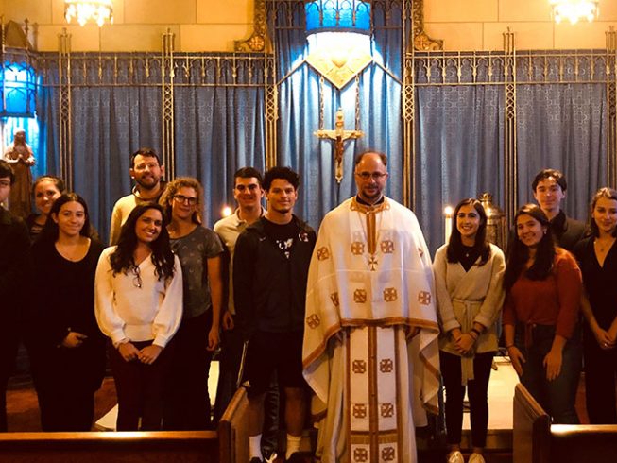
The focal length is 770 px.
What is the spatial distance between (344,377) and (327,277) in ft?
1.42

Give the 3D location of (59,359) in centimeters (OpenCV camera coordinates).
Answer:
(-103, 53, 332)

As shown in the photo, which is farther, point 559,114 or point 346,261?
point 559,114

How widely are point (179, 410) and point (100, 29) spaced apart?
3740 mm

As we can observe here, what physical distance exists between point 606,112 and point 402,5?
5.71 ft

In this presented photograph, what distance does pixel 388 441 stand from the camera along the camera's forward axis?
3208 mm

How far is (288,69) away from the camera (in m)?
5.91

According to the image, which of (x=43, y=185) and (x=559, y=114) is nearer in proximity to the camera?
(x=43, y=185)

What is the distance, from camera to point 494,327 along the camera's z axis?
3.29 m

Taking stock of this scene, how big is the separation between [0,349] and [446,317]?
1985mm

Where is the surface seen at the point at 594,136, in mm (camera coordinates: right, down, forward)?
(2151, -715, 5678)

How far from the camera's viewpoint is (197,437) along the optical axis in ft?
6.47

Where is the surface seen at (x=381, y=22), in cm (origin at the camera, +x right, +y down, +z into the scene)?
(55, -159, 585)

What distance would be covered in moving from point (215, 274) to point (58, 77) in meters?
3.26

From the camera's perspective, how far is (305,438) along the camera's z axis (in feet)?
12.3

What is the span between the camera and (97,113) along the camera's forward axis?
5970mm

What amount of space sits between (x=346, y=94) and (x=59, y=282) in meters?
3.18

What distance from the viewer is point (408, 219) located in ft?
10.6

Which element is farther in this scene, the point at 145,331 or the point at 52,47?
the point at 52,47

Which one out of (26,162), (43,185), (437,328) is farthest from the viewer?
(26,162)

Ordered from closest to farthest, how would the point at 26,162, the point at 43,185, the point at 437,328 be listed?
the point at 437,328, the point at 43,185, the point at 26,162

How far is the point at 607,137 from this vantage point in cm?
566

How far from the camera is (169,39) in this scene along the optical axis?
234 inches
